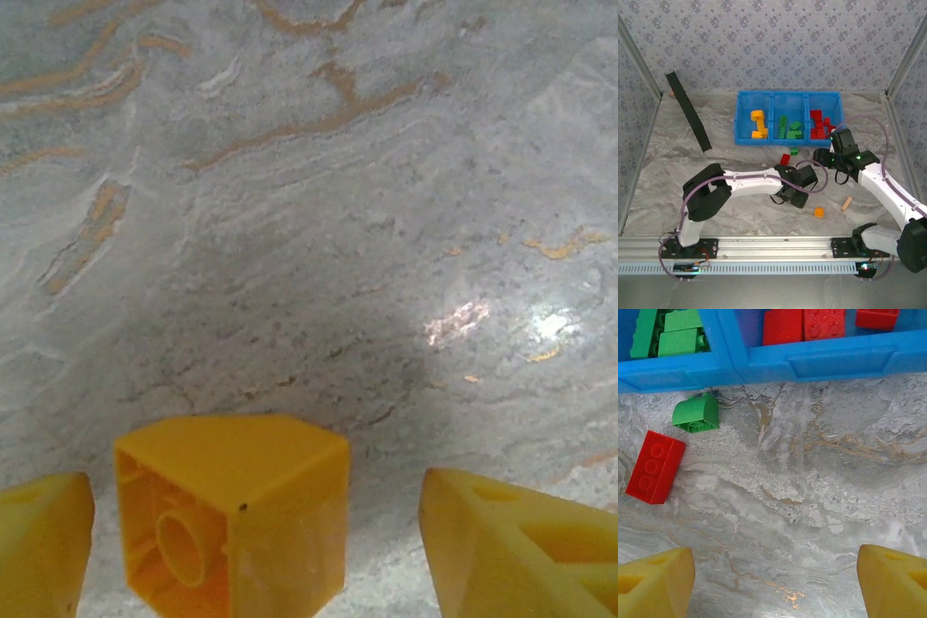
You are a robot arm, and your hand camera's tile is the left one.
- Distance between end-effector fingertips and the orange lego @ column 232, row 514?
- 24 millimeters
